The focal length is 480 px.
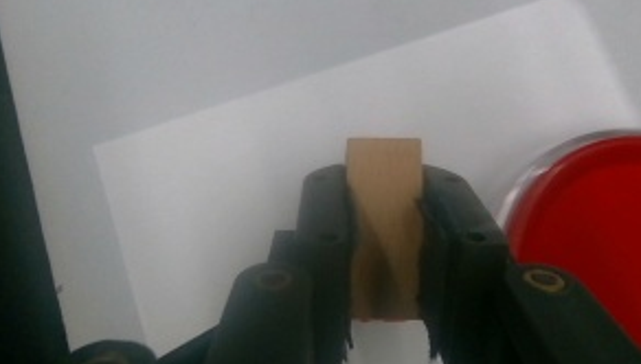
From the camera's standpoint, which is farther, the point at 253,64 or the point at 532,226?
the point at 253,64

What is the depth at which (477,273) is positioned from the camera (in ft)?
0.238

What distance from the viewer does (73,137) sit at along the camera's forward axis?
131 mm

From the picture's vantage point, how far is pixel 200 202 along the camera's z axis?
12.6 centimetres

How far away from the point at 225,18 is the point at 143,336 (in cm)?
9.0

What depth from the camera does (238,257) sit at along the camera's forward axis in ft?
0.402

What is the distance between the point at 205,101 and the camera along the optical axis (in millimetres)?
134

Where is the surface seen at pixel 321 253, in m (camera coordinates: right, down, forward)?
(0.000, 0.011, 0.076)

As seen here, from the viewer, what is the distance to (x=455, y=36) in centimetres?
13.8

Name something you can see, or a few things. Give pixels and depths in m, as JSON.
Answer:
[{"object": "white paper sheet", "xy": [207, 194], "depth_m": 0.127}, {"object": "small wooden block", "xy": [383, 218], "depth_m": 0.093}]

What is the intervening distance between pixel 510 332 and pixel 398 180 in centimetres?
3.7

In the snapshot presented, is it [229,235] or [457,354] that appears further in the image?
[229,235]

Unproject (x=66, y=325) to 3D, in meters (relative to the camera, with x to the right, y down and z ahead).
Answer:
(-0.062, 0.036, 0.119)

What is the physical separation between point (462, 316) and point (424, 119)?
0.069 m

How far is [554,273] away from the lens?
0.071 metres

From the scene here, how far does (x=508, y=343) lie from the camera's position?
0.225 feet

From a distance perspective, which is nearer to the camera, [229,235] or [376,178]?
[376,178]

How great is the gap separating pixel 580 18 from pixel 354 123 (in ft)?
0.251
